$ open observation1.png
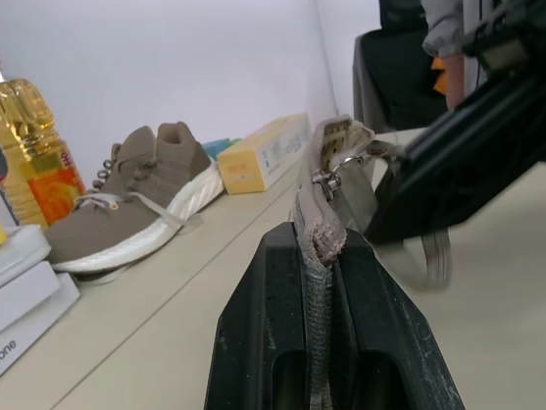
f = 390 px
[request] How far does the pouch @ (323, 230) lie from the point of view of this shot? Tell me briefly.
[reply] Depth: 7.5 cm.
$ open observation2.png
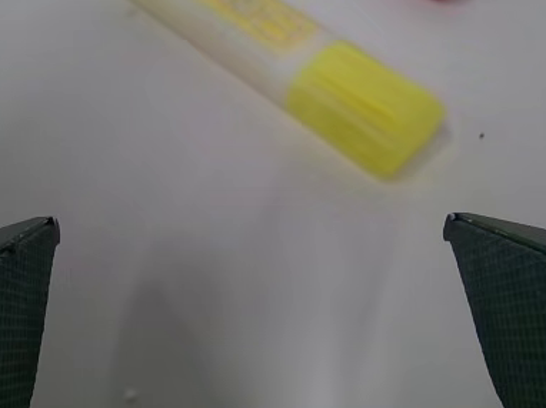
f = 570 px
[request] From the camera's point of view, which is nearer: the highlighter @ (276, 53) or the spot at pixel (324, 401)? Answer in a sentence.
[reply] It looks like the spot at pixel (324, 401) is nearer.
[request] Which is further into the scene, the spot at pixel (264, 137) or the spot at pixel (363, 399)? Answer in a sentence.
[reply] The spot at pixel (264, 137) is more distant.
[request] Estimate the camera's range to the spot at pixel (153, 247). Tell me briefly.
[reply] 12.7 cm, roughly.
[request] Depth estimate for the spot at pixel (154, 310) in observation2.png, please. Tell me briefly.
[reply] Depth: 11.9 cm.
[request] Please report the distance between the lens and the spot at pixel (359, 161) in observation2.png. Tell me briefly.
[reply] Maybe 15.0 cm.
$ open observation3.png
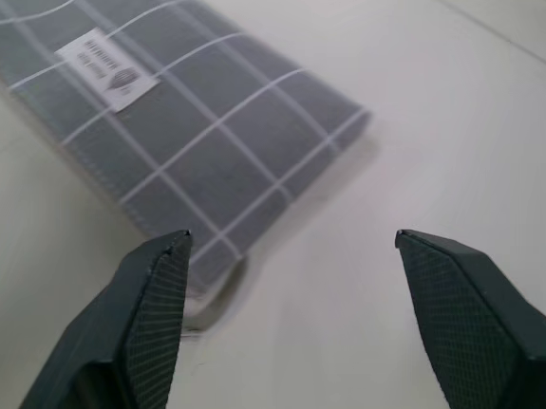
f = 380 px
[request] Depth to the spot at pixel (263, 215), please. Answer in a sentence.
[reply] It's about 16.6 cm away.
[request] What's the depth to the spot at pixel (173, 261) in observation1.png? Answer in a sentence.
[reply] It's roughly 37.9 cm from the lens.
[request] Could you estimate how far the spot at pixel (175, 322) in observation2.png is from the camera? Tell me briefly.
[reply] Depth: 11.8 cm.
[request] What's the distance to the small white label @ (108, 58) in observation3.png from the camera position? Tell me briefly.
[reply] Close to 18.6 cm.
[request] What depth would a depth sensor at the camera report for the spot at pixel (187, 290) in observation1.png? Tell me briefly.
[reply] Around 31.7 cm.
